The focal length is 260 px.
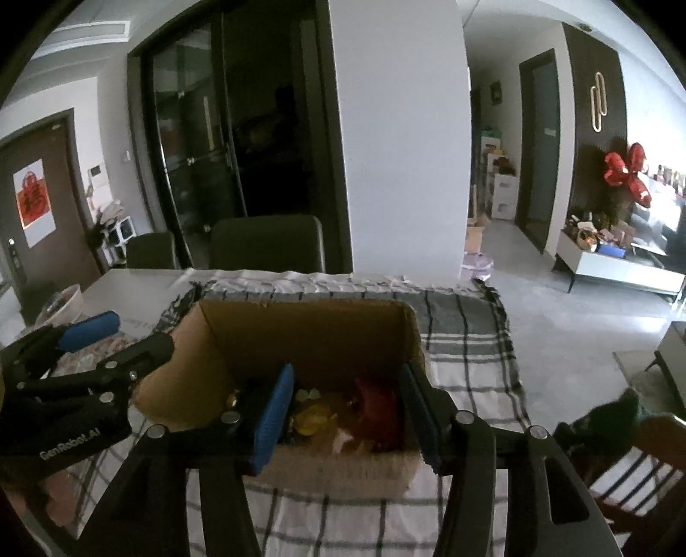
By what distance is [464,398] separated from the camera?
300 millimetres

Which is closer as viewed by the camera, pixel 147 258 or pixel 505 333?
pixel 505 333

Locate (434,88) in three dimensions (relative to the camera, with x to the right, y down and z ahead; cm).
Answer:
(37.8, -88.9, 83.5)

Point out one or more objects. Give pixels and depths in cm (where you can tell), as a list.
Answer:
- dark glass doors (193, 163)
- cardboard box (300, 334): 26.9 cm

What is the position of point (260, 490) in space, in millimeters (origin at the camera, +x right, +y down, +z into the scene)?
(-95, 213, 220)

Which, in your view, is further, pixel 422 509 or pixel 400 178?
pixel 400 178

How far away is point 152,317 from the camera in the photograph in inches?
20.02

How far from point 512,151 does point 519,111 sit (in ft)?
1.944

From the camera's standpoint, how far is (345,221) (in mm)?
1301

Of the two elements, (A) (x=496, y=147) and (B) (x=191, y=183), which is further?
(A) (x=496, y=147)

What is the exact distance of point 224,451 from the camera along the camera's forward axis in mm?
61

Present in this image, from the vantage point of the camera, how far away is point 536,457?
0.051 metres

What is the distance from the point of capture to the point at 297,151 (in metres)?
1.307

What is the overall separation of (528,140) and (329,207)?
262.7 cm

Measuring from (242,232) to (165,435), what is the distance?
2.259 feet

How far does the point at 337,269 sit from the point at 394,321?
53.27 inches

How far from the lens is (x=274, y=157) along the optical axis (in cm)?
133.1

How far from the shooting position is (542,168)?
195.8 centimetres
